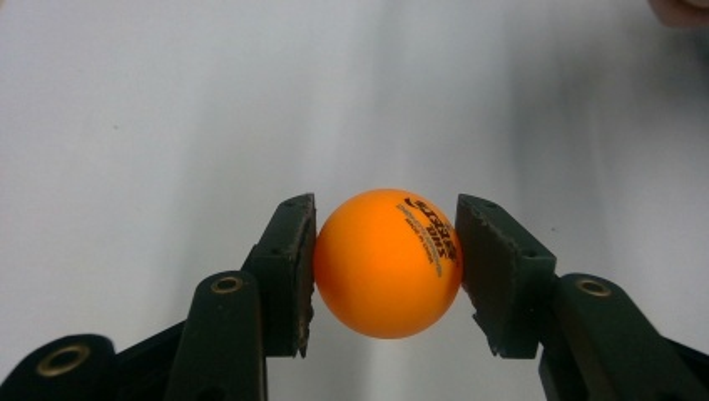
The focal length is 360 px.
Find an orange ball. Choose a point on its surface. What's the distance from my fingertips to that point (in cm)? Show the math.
Where the fingertips would meet: pixel (385, 224), depth ≈ 11.4 cm
Orange ball: pixel (387, 264), depth ≈ 7.3 cm
Forward = object depth − fingertip depth = 7.3 − 11.4 = -4.1 cm
Right of the fingertips ≈ -0.3 cm
Down from the fingertips ≈ 0.5 cm
Distance = √(forward² + right² + down²) = √((-4.1)² + (-0.3)² + 0.5²) = 4.1 cm
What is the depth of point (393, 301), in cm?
7.4
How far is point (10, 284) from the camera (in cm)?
20.3
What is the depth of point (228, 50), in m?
0.248
